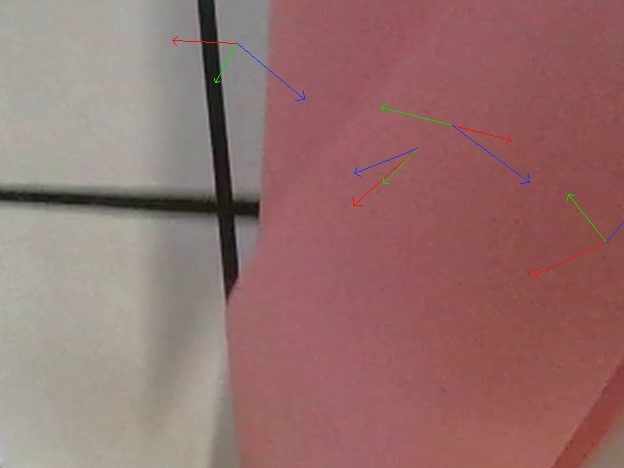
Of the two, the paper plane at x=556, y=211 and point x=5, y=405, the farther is point x=5, y=405.
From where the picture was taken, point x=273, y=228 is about 12.7 cm away.
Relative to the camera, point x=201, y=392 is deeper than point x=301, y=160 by 2.6 cm.
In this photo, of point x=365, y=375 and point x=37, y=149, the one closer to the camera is point x=365, y=375.
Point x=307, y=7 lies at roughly 11.5 cm from the camera.
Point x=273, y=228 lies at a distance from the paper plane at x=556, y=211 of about 4.6 cm.
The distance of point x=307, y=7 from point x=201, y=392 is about 6.9 cm.
